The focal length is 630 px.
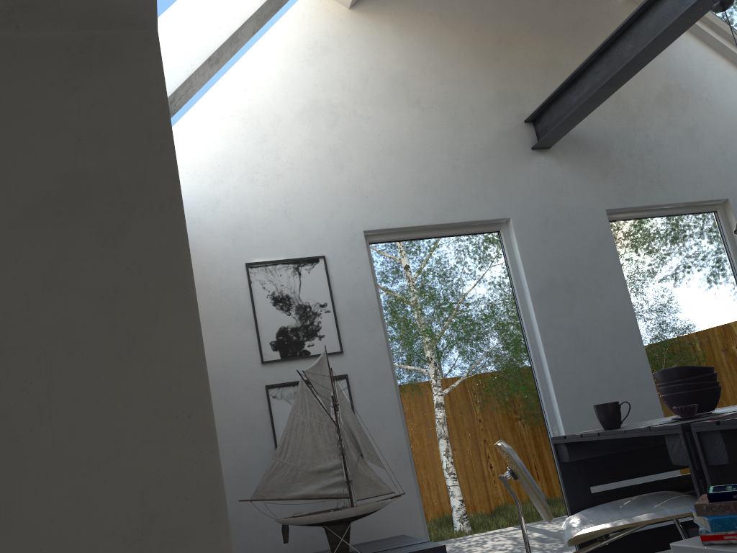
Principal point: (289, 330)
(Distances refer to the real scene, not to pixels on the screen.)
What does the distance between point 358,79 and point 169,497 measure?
326 centimetres

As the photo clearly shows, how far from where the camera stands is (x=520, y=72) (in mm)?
4234

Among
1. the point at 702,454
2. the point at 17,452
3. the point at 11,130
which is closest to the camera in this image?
the point at 17,452

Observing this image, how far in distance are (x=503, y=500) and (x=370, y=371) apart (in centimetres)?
108

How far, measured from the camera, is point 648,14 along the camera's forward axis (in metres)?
3.16

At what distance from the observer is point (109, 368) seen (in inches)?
61.3

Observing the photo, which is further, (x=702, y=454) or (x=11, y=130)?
(x=702, y=454)

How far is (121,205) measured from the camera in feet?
5.42

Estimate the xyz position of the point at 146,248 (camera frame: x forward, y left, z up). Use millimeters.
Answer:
(1640, 374, 214)

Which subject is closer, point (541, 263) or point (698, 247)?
point (541, 263)

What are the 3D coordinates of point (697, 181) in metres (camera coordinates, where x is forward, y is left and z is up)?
(4.30, -2.79, 1.01)

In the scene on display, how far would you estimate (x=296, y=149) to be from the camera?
3.80 metres

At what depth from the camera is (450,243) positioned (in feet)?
13.0

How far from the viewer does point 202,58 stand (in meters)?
2.69

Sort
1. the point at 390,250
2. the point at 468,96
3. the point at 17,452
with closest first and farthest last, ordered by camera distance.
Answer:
the point at 17,452 < the point at 390,250 < the point at 468,96

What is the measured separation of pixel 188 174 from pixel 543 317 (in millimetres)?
2288

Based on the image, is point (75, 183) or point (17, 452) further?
point (75, 183)

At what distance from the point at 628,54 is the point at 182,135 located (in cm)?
246

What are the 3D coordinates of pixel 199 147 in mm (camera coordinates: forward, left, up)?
(3681, 521, 1065)

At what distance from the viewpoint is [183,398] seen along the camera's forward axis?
157cm

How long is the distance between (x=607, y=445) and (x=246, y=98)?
2725 millimetres

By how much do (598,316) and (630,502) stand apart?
160cm

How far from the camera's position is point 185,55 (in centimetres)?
268
